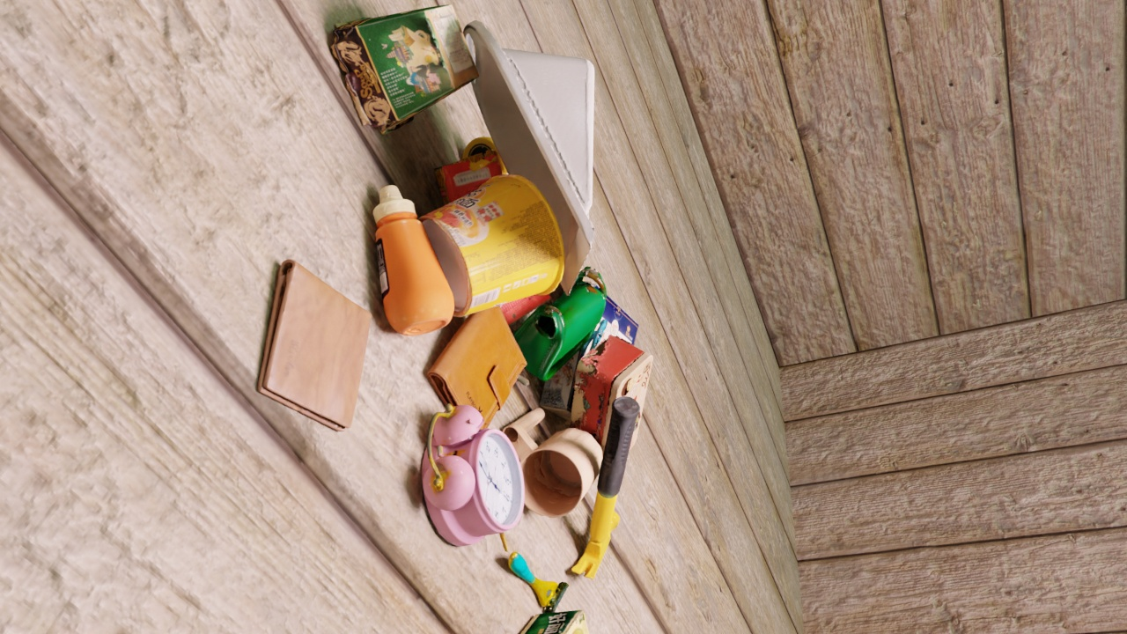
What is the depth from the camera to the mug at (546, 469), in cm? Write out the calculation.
Edges: (542, 409), (543, 516)
True size parallel to the image plane: about 13.0 cm
Size in pixels = sqrt((543 - 542)^2 + (516 - 409)^2) = 107 px
Focal length: about 810 px
Depth = focal length * true size / size in pixels = 810 * 13.0 / 107 = 98.4 cm
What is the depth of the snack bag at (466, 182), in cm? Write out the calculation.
Edges: (464, 148), (546, 302)
True size parallel to the image plane: about 20.9 cm
Size in pixels = sqrt((546 - 464)^2 + (302 - 148)^2) = 174 px
Depth = focal length * true size / size in pixels = 810 * 20.9 / 174 = 97.3 cm
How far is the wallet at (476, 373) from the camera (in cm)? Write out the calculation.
Edges: (503, 315), (441, 399)
True size parallel to the image plane: about 11.6 cm
Size in pixels = sqrt((503 - 441)^2 + (399 - 315)^2) = 104 px
Depth = focal length * true size / size in pixels = 810 * 11.6 / 104 = 90.3 cm
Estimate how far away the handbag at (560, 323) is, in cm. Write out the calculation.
Edges: (603, 281), (526, 368)
True size parallel to the image plane: about 14.5 cm
Size in pixels = sqrt((603 - 526)^2 + (368 - 281)^2) = 116 px
Depth = focal length * true size / size in pixels = 810 * 14.5 / 116 = 101.2 cm
